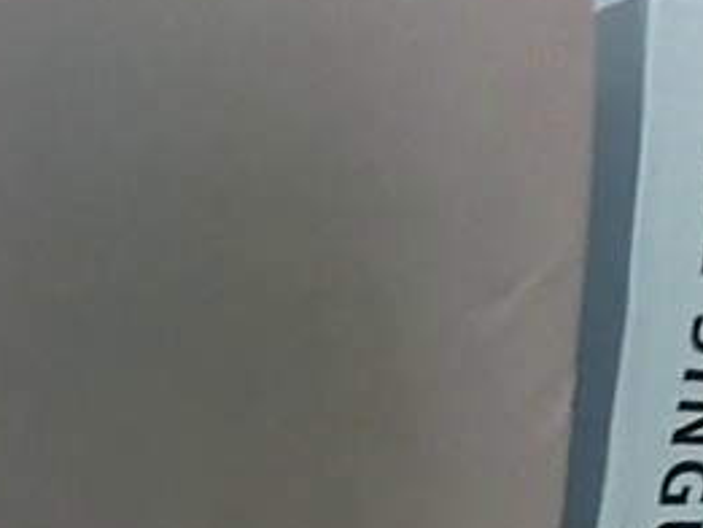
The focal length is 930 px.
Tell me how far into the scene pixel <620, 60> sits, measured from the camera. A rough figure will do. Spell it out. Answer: six inches
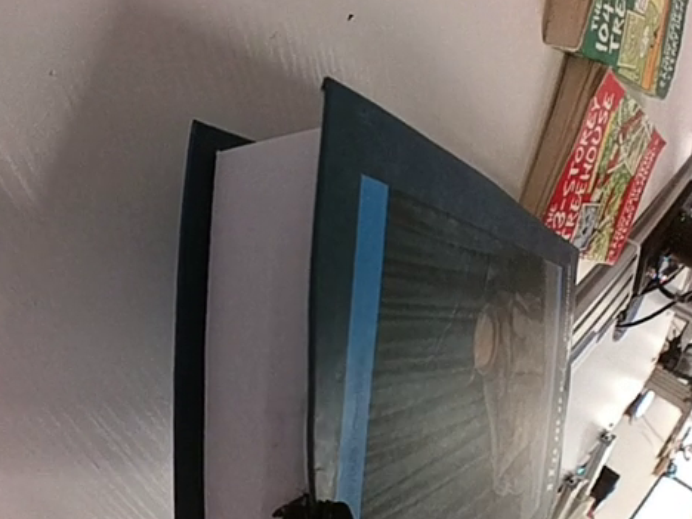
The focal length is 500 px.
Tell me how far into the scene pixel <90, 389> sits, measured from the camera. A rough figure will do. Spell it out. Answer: seven inches
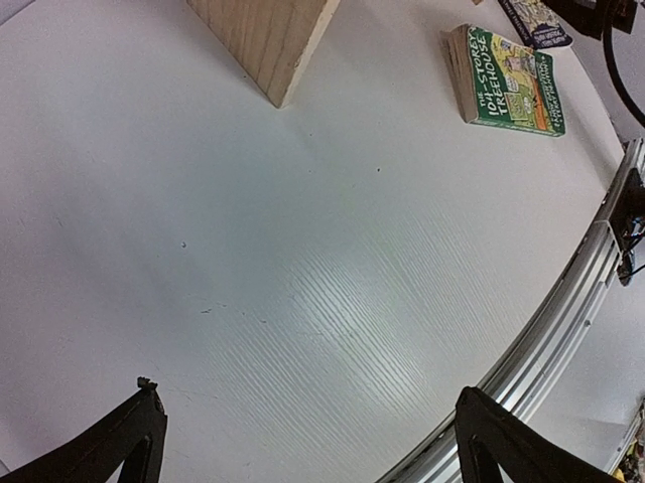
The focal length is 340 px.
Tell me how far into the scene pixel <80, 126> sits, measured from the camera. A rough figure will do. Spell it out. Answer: eleven inches
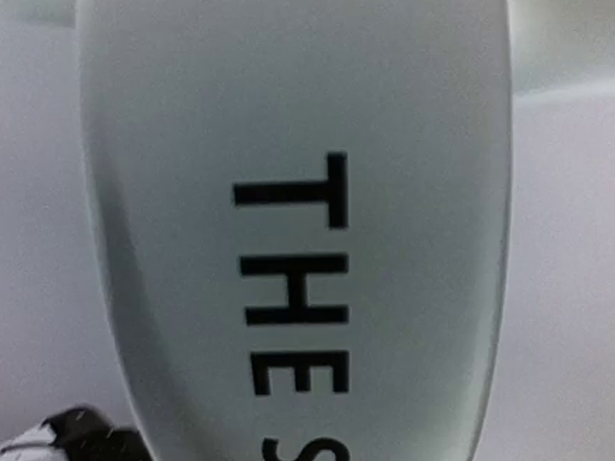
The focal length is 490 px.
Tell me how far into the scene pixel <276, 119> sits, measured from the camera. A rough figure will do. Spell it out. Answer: two inches
